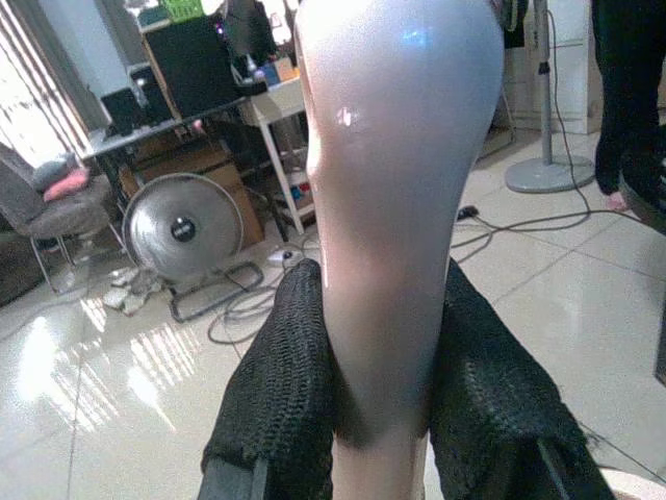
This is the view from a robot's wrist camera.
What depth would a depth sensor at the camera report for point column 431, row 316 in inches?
2.5 inches
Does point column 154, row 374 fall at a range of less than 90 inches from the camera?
yes
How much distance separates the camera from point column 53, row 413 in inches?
51.8 inches
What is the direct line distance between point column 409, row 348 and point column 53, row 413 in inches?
63.8 inches
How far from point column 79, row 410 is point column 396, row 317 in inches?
60.6 inches
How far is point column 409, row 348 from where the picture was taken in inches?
2.5 inches
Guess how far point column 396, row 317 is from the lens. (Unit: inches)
2.4 inches
